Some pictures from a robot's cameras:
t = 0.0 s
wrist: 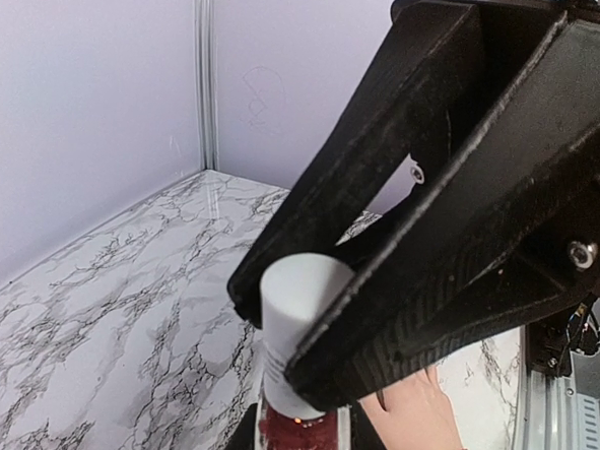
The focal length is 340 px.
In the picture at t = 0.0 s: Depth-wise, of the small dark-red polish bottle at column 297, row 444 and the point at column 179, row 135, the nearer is the small dark-red polish bottle at column 297, row 444.
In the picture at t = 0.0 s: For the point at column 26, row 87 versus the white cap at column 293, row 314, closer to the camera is the white cap at column 293, row 314.
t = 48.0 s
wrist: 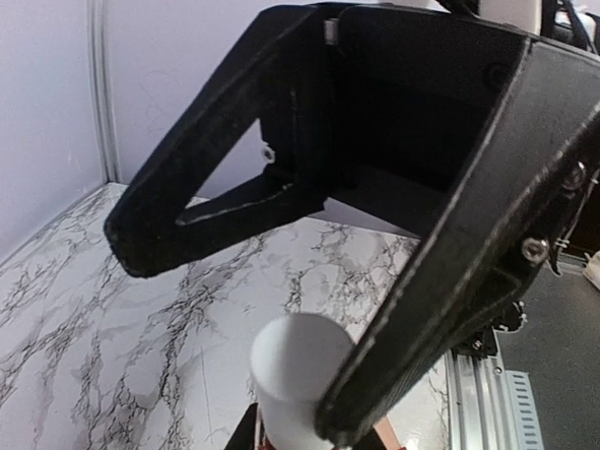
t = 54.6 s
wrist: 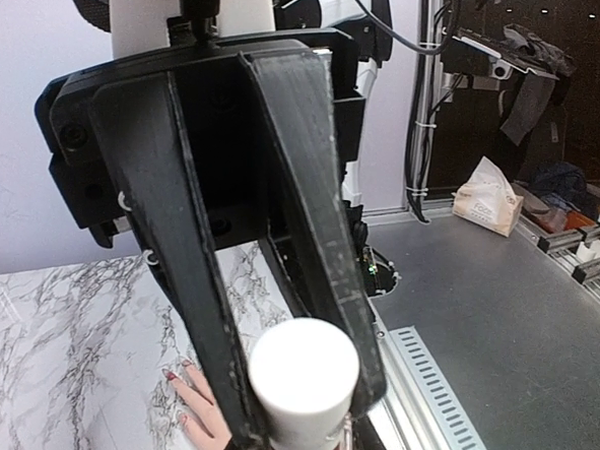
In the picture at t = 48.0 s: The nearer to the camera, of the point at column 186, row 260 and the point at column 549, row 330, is the point at column 186, row 260.
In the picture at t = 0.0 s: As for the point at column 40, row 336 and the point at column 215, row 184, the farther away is the point at column 215, row 184.
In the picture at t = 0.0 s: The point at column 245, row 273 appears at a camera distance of 2.4 in.
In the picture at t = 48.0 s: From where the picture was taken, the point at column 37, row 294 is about 15.8 in away.
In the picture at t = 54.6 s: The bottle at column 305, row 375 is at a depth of 1.8 in.
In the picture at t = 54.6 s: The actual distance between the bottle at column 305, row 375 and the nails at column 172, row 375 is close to 14.7 in.
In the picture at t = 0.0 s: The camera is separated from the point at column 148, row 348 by 13.9 in.
